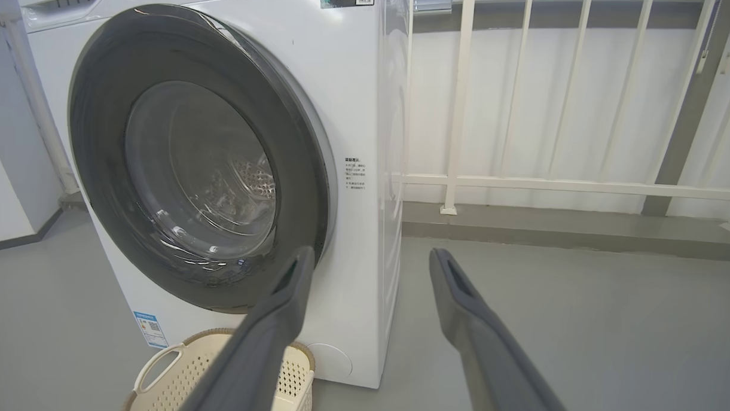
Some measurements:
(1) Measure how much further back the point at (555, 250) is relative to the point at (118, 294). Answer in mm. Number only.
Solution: 217
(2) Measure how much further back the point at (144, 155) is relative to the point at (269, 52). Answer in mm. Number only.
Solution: 125
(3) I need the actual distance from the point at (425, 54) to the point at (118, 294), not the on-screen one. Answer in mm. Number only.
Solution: 1298
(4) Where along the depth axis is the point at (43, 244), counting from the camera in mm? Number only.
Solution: 1191
